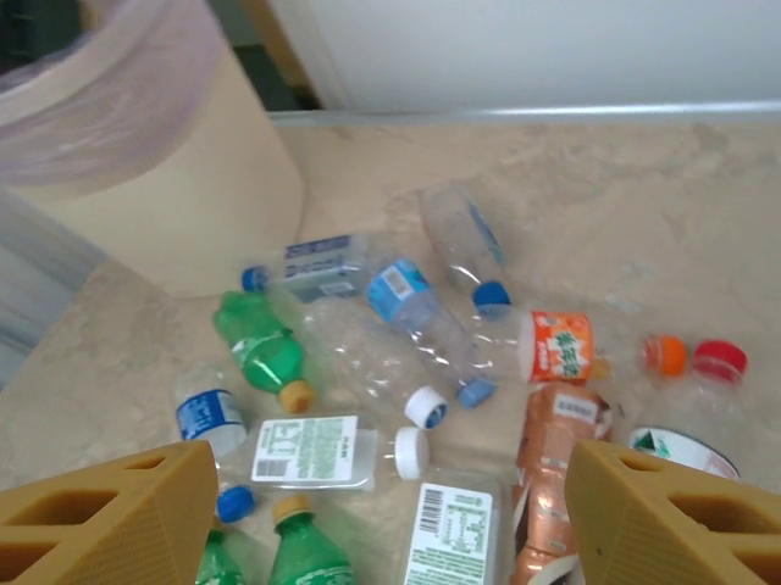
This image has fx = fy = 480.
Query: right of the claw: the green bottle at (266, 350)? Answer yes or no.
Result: no
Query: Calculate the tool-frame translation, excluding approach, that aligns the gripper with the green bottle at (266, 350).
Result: 11.9 cm left / 18.4 cm down
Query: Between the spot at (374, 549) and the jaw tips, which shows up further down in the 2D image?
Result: the spot at (374, 549)
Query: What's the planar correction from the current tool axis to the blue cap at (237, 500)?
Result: 13.1 cm left / 26.9 cm down
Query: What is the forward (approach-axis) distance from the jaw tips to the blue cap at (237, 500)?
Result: around 21.1 cm
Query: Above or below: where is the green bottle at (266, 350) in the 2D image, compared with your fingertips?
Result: above
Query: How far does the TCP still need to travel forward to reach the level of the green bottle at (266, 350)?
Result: around 31.0 cm
